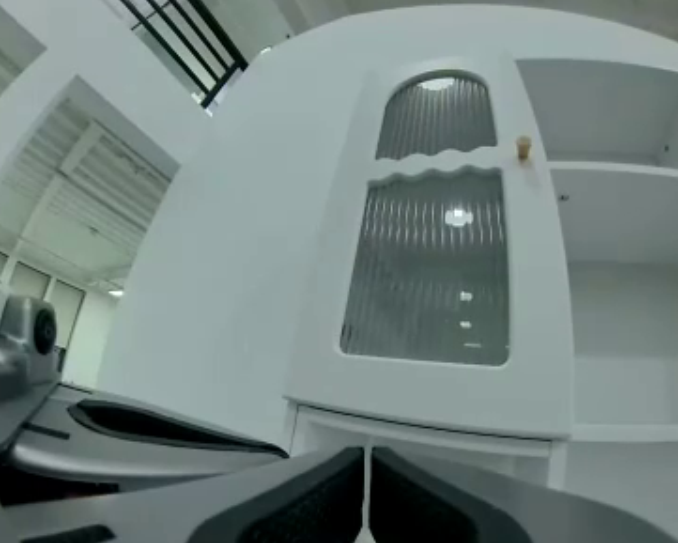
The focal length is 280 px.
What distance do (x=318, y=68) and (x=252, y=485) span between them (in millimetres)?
1708

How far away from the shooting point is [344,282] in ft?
1.11

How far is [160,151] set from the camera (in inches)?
58.52

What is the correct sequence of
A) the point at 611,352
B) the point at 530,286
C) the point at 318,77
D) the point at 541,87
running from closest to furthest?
the point at 530,286, the point at 611,352, the point at 541,87, the point at 318,77

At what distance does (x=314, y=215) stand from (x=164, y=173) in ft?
4.62

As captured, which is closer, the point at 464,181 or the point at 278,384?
the point at 464,181

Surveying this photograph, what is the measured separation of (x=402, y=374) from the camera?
257 millimetres

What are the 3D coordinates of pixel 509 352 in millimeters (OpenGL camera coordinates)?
(155, -71, -223)

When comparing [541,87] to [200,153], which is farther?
[200,153]

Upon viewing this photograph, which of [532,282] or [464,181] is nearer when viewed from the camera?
[532,282]

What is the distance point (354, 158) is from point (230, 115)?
154.0 centimetres

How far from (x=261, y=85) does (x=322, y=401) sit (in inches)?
75.48

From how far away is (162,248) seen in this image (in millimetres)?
1179

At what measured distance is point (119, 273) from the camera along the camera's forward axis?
4.12 m

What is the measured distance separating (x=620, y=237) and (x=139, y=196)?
292.2cm

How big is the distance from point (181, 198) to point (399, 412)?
1.45m

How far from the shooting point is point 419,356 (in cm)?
26.9

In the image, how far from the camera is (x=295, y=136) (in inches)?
41.75

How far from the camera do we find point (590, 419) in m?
0.31

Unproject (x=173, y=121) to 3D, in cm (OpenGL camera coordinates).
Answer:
(-97.5, 89.6, -152.1)

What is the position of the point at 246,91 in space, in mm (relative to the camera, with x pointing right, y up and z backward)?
(-606, 1166, -1709)

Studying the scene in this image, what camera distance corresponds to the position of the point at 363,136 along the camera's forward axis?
1.498 ft

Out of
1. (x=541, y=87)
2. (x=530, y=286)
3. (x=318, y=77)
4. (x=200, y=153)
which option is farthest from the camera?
(x=200, y=153)
